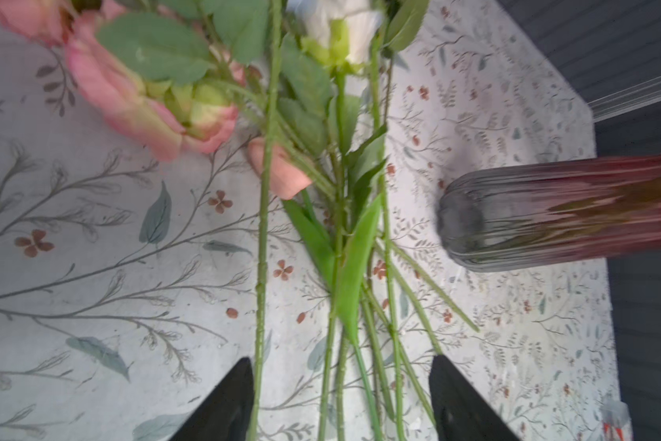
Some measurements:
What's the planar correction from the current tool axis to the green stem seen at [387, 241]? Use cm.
In the gripper's own frame, pointing the fingers straight at the green stem seen at [387, 241] calls for a shift of 3.8 cm right and 2.1 cm down.

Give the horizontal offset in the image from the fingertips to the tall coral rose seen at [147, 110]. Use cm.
For the tall coral rose seen at [147, 110]: 9.3 cm left.

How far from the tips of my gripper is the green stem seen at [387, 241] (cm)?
approx 12.6 cm

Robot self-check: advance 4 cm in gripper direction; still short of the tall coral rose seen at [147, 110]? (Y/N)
Y

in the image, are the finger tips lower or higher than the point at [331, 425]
In the image, the finger tips appear higher than the point at [331, 425].

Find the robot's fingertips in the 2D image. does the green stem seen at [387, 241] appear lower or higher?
The green stem seen at [387, 241] is higher in the 2D image.

